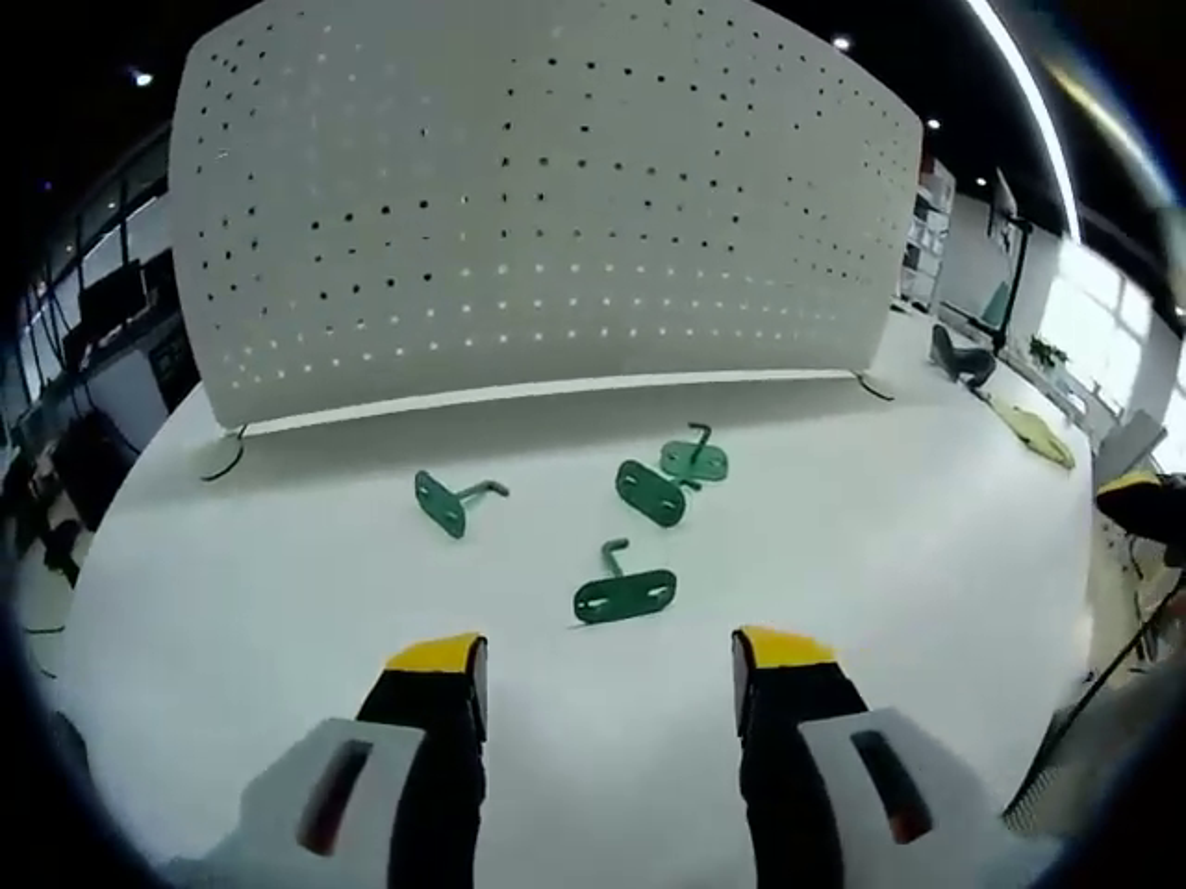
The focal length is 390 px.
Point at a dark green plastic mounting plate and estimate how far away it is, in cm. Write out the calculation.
Location: (643, 489)
Edges: (619, 471), (682, 514)
Apparent size = √((682 - 619)² + (514 - 471)²) = 76 px
Real size ≈ 4.2 cm
Depth = focal length · real size / apparent size = 390 · 4.2 / 76 = 21.6 cm
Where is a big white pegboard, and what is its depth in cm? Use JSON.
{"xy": [438, 195], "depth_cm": 19.3}
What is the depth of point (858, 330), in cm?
37.7
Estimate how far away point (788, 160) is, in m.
0.23
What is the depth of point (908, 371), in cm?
49.3
